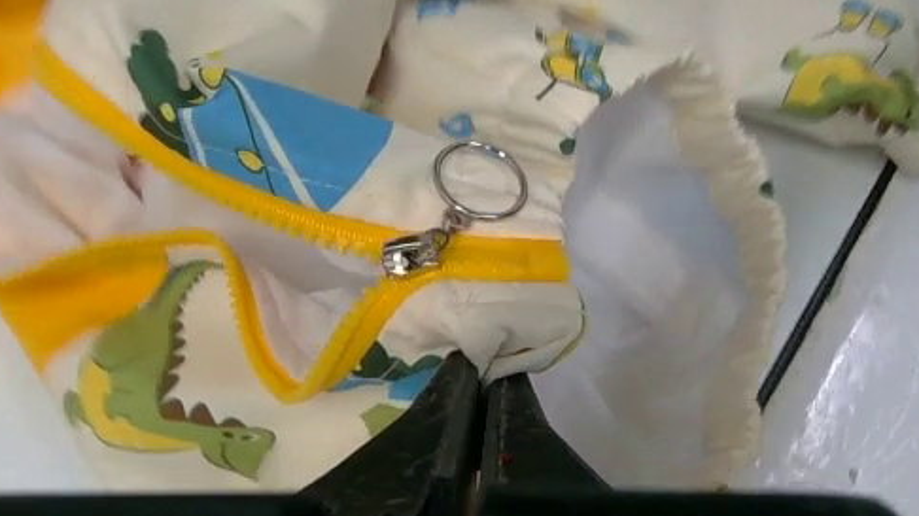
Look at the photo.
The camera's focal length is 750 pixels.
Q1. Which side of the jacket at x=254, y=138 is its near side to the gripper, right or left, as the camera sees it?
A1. right

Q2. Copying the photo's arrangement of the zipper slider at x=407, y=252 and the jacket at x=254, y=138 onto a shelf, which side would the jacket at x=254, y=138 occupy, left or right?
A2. left

